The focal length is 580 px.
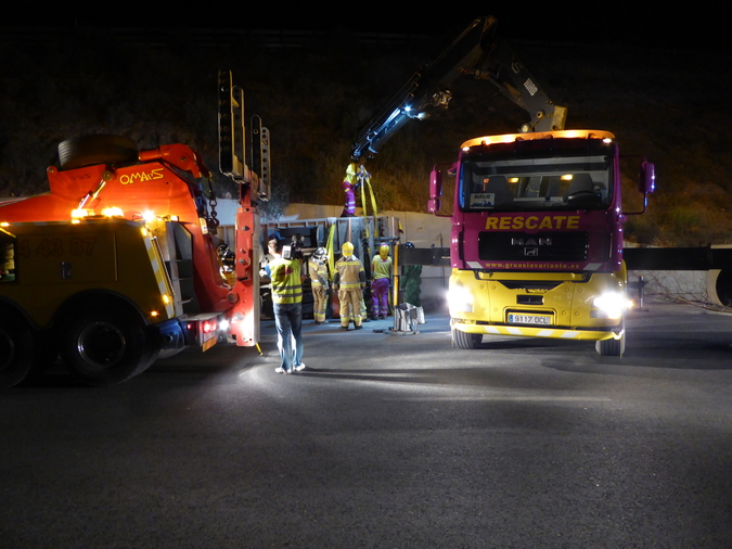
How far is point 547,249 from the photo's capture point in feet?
25.2

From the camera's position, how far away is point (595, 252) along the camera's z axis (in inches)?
293

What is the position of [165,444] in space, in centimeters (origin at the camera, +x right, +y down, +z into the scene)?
(-164, 139, 475)

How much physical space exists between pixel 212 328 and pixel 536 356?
447cm

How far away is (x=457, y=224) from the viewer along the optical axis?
820cm

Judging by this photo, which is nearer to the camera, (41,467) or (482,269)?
(41,467)

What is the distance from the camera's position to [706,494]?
3.60 m

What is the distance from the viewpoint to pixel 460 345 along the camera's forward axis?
8906 millimetres

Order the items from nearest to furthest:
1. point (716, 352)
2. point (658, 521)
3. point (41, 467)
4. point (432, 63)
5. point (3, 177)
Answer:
1. point (658, 521)
2. point (41, 467)
3. point (716, 352)
4. point (432, 63)
5. point (3, 177)

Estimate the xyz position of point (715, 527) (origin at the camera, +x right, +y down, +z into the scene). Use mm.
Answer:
(1901, 1378, 3166)

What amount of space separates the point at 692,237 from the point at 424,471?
18110 millimetres

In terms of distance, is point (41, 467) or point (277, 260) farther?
point (277, 260)

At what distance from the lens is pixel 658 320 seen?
11.8 meters

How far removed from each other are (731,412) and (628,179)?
1911 centimetres

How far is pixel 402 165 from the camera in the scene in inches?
862

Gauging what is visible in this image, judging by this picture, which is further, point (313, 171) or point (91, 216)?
point (313, 171)

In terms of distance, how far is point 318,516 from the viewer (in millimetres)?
3381

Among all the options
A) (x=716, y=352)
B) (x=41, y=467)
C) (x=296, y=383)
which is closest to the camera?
(x=41, y=467)

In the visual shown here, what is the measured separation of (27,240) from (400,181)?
15340mm

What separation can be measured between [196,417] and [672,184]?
73.6 ft

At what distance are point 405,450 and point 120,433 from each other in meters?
2.51

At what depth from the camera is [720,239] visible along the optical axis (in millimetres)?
18984

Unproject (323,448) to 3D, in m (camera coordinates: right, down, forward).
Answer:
(-0.33, 1.37, 4.57)
